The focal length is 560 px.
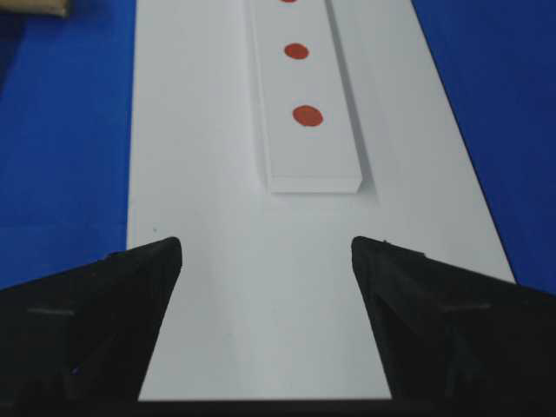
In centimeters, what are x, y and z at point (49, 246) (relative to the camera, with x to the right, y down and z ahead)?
(-12.6, 1.7, 31.7)

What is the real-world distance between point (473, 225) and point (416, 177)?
0.048m

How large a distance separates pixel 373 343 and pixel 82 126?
0.227 m

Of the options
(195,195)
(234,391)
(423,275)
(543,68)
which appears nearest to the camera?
(423,275)

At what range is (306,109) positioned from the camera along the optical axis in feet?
1.196

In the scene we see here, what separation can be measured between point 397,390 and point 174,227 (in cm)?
21.9

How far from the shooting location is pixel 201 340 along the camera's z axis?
29.3cm

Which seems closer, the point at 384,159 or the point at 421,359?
the point at 421,359

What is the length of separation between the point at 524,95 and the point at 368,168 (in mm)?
154

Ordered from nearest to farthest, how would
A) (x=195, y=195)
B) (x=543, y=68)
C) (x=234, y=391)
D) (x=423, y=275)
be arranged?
(x=423, y=275) < (x=234, y=391) < (x=195, y=195) < (x=543, y=68)

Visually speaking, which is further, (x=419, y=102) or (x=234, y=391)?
(x=419, y=102)

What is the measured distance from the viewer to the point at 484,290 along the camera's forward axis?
0.317 feet

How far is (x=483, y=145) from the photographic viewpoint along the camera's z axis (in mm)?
400

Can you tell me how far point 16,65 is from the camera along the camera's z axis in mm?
386

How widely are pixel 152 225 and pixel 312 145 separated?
0.355 ft

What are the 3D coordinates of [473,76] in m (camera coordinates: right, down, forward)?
(0.153, -0.108, 0.435)

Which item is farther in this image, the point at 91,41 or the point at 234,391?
the point at 91,41

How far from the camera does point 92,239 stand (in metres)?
0.322

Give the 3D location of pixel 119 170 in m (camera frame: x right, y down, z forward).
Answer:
(-0.096, -0.028, 0.351)

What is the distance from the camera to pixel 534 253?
35.6 cm

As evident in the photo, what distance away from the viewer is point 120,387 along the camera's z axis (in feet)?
0.411

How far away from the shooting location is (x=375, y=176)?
0.369 meters

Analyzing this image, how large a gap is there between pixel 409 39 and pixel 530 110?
0.107 metres
